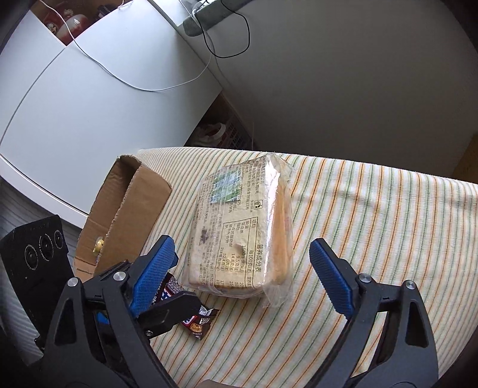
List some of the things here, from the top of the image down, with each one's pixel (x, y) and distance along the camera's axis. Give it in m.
- brown cardboard box: [131, 198]; 0.202 m
- packaged bread loaf: [240, 246]; 0.117 m

